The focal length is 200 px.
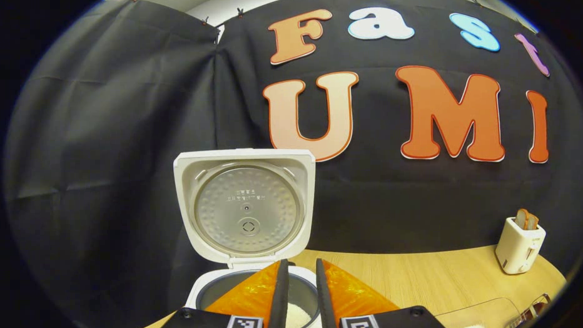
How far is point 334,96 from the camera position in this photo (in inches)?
24.10

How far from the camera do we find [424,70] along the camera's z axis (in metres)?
0.469

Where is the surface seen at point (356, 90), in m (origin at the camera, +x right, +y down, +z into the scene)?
(0.204, -0.272, 0.581)

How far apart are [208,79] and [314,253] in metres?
1.064

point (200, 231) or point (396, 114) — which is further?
point (396, 114)

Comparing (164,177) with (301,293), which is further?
(164,177)

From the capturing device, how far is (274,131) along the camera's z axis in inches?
28.58

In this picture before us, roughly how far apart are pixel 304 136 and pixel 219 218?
43.7 centimetres

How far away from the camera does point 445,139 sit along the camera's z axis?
0.464 meters

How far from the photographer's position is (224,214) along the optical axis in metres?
0.335

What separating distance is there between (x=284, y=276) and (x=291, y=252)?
0.271 metres

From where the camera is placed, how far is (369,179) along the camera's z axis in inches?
23.02

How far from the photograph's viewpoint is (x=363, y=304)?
7.4cm

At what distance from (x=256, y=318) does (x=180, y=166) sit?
294 millimetres

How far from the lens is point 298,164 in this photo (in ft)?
1.114

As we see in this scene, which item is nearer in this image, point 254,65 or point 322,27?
point 322,27

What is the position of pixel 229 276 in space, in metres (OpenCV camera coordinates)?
(-0.122, 0.242, 0.316)
